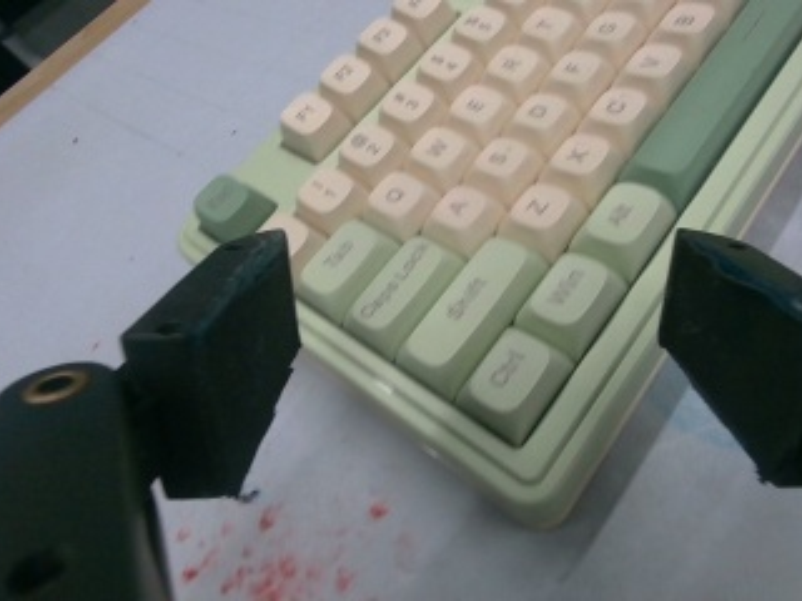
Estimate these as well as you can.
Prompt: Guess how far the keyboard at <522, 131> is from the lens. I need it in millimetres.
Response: roughly 151 mm

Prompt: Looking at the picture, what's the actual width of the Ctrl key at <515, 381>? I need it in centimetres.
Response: roughly 1.7 cm

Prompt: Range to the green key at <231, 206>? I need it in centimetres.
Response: roughly 15.9 cm

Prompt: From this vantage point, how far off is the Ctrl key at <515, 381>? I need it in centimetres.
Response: roughly 11.6 cm

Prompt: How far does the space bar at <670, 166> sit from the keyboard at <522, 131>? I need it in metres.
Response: roughly 0.041 m

